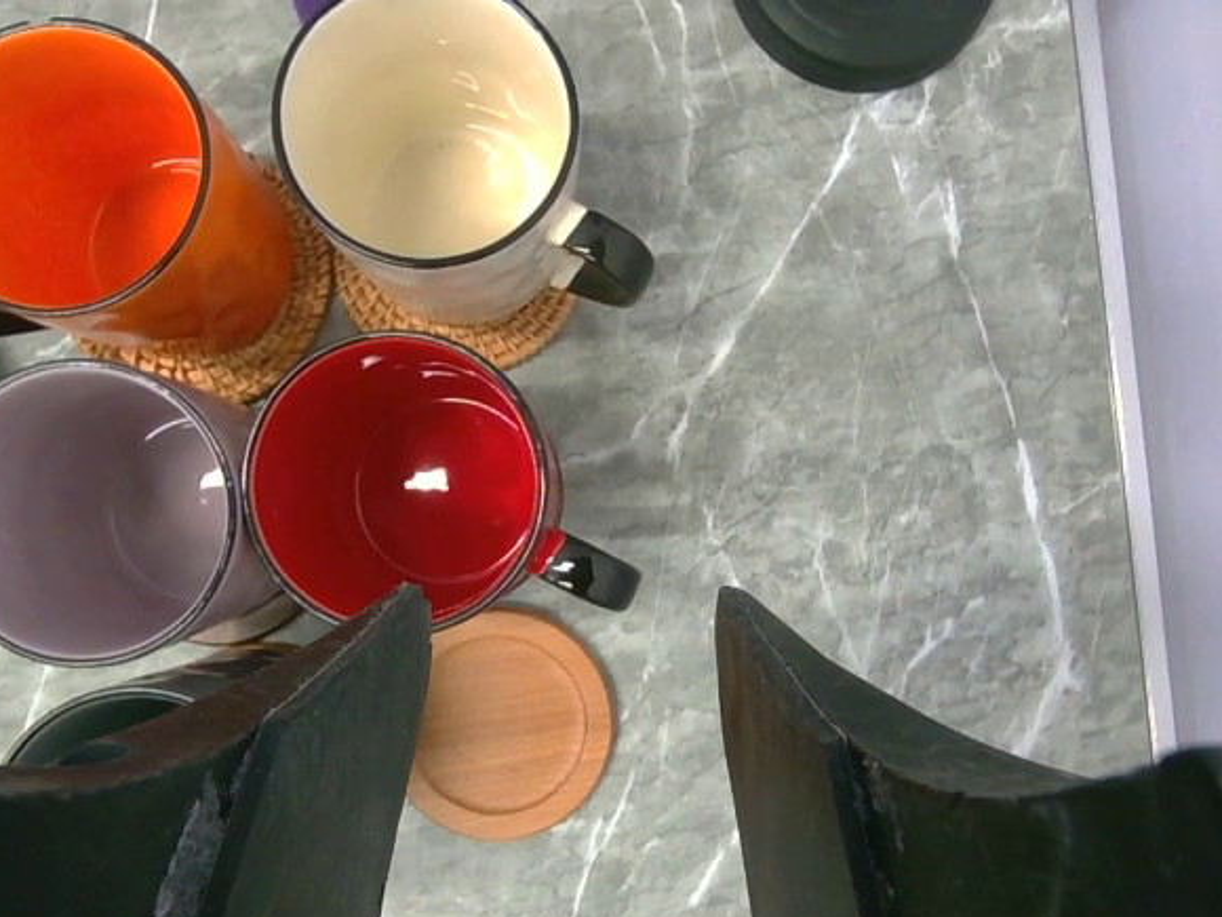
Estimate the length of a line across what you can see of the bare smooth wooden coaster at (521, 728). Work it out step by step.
Physical span ≈ 9.0 cm
Edge pixels: (499, 841), (537, 612)
Apparent span = √((537 − 499)² + (841 − 612)²) = 232 px
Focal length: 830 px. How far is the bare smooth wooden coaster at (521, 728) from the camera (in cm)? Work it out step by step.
Distance from the camera = focal length × physical span / apparent span = 830 × 9.0 / 232 = 32.2 cm
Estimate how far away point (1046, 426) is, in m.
0.335
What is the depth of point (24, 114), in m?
0.258
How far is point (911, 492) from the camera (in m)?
0.333
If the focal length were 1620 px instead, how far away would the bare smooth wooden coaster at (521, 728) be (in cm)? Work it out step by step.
Distance from the camera = focal length × physical span / apparent span = 1620 × 9.0 / 232 = 62.8 cm
